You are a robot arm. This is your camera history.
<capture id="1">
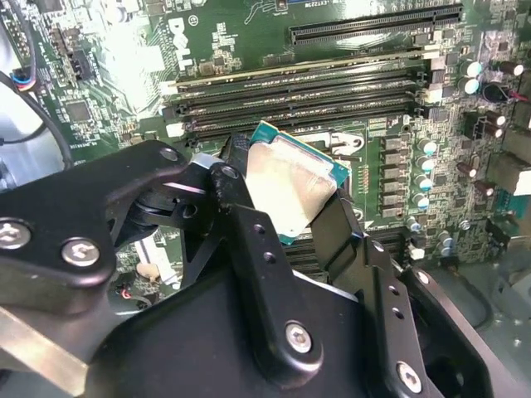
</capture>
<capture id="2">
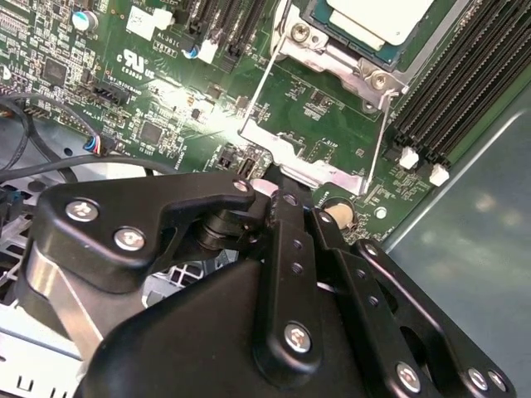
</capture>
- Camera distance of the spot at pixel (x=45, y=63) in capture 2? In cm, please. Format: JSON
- {"result_cm": 17.5}
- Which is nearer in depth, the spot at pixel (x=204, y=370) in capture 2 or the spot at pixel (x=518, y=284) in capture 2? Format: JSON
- {"result": "spot at pixel (x=204, y=370) in capture 2"}
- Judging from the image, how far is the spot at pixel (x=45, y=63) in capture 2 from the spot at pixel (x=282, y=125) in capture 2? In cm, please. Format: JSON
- {"result_cm": 13.2}
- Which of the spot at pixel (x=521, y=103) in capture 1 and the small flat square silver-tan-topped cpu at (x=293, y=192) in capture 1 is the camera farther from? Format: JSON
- {"result": "spot at pixel (x=521, y=103) in capture 1"}
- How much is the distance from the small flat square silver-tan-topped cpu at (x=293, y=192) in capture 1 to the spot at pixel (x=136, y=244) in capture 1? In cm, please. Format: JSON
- {"result_cm": 15.5}
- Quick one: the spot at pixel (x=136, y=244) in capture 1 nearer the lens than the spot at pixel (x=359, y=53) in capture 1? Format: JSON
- {"result": false}
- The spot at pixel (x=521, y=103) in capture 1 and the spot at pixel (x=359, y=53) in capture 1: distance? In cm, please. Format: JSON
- {"result_cm": 10.5}
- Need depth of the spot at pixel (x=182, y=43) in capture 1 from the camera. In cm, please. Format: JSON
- {"result_cm": 18.2}
